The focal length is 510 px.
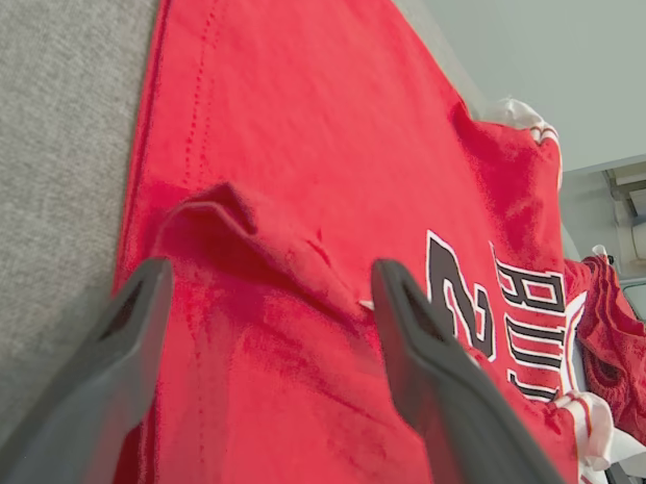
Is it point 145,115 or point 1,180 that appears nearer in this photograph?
point 1,180

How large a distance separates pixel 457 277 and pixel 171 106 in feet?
0.532

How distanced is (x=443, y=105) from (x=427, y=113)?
0.084 feet

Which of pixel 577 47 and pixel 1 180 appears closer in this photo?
pixel 1 180

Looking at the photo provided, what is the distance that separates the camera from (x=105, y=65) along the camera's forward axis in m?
0.106

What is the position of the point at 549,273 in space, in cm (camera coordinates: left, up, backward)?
(-12.7, -1.8, -30.7)

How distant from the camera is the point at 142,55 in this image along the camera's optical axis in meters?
0.115

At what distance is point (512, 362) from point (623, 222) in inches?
173.86

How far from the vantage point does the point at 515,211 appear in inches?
11.77

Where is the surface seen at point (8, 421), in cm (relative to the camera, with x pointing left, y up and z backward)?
(5.4, -3.1, -8.1)

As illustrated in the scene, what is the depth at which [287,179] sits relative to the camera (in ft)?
0.488

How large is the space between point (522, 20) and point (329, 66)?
0.588 m

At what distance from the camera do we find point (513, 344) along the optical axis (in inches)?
11.16

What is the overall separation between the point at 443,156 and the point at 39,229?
0.206 m

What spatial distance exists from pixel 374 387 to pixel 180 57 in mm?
110

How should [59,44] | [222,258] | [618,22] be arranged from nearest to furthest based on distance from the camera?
[59,44] < [222,258] < [618,22]

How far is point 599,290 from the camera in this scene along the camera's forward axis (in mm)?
484

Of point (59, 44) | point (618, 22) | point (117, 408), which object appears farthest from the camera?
point (618, 22)

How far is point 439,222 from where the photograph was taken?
23.5cm

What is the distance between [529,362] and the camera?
0.948 ft

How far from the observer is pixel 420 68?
0.252 meters

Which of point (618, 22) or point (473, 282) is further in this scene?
point (618, 22)

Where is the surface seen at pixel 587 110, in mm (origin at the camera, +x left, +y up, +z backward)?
(-392, 196, -814)
